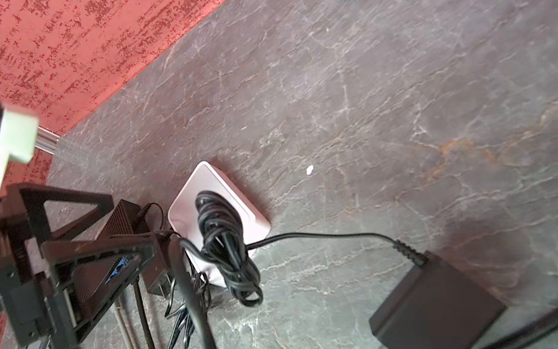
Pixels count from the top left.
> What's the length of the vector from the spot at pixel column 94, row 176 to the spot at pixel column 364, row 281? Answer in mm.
479 millimetres
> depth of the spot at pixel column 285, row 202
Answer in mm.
287 millimetres
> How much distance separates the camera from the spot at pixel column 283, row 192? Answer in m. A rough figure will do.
0.29 metres
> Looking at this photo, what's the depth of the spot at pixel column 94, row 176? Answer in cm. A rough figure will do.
53 centimetres
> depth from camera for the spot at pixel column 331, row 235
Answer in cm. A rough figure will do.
25 centimetres
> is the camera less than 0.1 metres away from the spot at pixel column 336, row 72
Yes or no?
no
